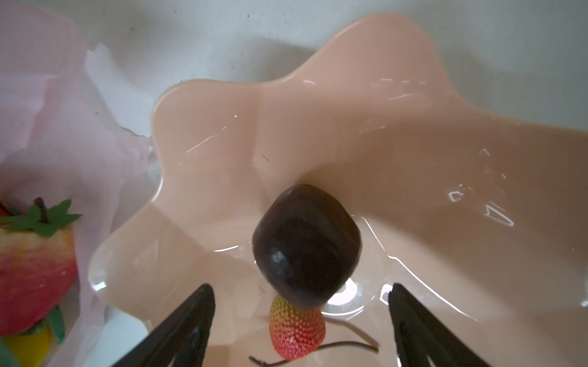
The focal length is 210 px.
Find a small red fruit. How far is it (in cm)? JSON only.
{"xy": [295, 330], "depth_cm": 13.2}
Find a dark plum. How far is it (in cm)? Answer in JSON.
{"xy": [307, 244], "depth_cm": 10.1}
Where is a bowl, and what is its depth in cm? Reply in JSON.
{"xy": [318, 127], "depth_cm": 11.2}
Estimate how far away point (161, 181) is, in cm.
11.3
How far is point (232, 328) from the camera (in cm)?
15.7
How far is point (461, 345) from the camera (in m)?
0.062
